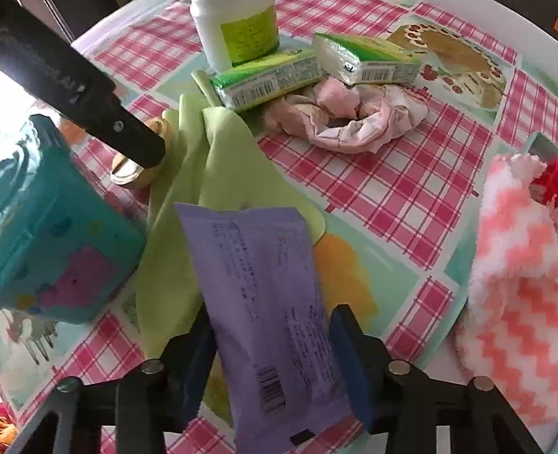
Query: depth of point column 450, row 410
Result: 0.060 meters.
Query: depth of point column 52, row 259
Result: 0.090 meters.
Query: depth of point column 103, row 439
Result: 0.109 meters.
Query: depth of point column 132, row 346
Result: 0.133 meters.
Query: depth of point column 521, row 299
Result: 0.100 meters.
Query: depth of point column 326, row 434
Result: 0.108 meters.
